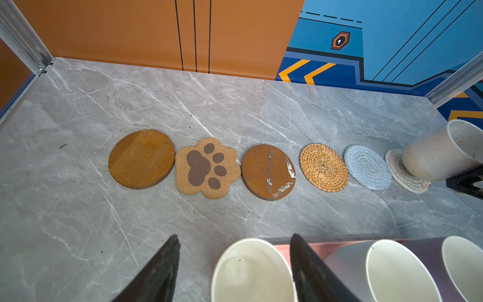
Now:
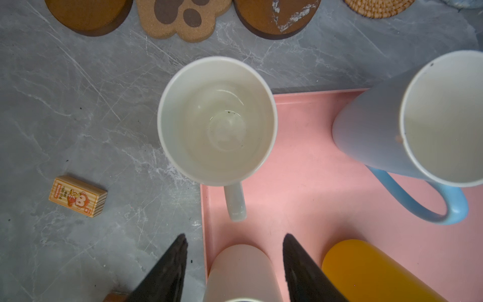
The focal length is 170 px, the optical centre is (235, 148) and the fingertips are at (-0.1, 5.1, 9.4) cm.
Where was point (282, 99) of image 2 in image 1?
[282, 249]
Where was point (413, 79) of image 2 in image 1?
[370, 248]
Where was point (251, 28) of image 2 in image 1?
[253, 193]
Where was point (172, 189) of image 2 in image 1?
out of view
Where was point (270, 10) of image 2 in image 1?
[266, 183]
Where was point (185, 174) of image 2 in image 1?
out of view
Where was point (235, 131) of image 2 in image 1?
[246, 278]
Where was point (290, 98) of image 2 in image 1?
[287, 248]
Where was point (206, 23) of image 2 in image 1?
[224, 187]
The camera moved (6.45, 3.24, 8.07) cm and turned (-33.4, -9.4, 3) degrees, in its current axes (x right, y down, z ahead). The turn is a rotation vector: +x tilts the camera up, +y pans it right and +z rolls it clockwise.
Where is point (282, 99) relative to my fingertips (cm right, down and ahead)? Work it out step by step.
Match in image 1: (282, 249)
Lens distortion: small, but non-square pixels can throw off triangulation
Depth by eye ≈ 21.0 cm
Right of the camera ≈ 5.8 cm
Down from the camera ≈ -5.6 cm
From the fingertips = (right, down, depth) − fingertips = (5.8, -5.6, 21.0) − (-0.1, 5.1, 9.4) = (5.9, -10.7, 11.6) cm
Between the fingers? no
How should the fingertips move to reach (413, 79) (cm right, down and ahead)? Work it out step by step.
Match in image 1: (370, 248)
Lens distortion: small, but non-square pixels can throw off triangulation
Depth by eye ≈ 11.0 cm
Right of the camera ≈ 11.6 cm
Down from the camera ≈ -4.2 cm
From the fingertips = (right, down, depth) − fingertips = (11.6, -4.2, 11.0) − (-0.1, 5.1, 9.4) = (11.7, -9.3, 1.6) cm
Between the fingers? no
